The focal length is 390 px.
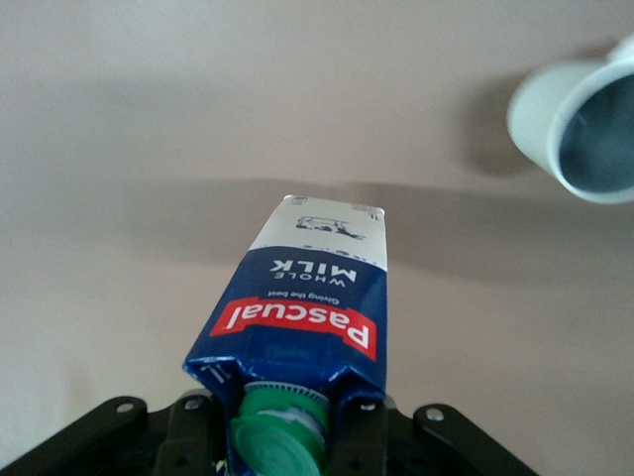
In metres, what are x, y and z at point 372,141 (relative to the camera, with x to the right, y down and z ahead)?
(0.047, -0.089, 0.340)

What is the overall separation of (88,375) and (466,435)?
569 mm

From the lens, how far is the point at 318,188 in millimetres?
366

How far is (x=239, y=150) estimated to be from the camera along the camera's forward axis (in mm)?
360

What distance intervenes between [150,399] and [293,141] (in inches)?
16.39

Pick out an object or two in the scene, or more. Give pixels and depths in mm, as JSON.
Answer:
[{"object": "green cap", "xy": [279, 441], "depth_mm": 104}, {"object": "milk", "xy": [302, 327], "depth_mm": 122}, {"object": "cup", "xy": [584, 129], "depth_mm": 309}]

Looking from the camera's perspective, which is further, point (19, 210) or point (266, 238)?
point (19, 210)

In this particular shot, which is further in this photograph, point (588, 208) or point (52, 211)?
point (52, 211)

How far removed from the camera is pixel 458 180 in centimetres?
34.5

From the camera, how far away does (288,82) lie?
328 mm

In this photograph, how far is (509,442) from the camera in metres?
0.478

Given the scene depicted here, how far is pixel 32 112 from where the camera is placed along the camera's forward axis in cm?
36.9

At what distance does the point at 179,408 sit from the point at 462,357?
0.384 meters

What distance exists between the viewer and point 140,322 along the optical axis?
471 mm

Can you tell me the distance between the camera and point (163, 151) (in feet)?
1.211

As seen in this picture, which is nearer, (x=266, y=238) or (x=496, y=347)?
(x=266, y=238)

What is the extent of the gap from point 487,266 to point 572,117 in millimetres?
148

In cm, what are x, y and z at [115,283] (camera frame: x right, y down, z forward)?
(-24.0, 4.8, 44.8)
